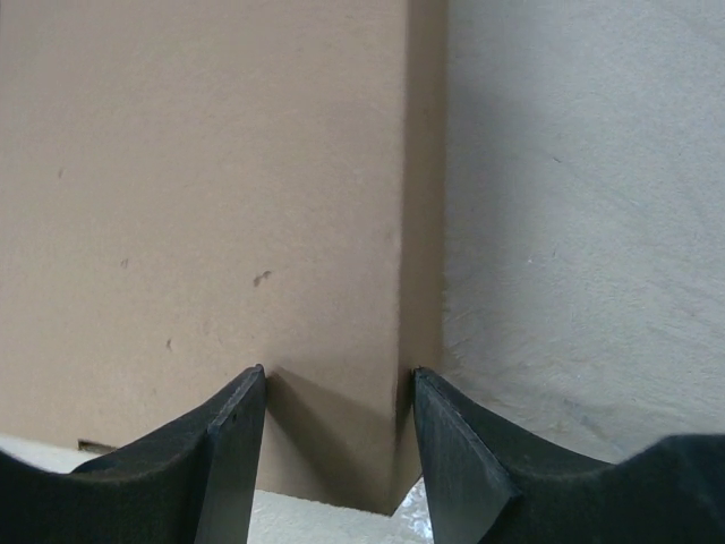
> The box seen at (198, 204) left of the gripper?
Yes.
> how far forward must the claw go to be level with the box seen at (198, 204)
The box seen at (198, 204) is 5 cm ahead.
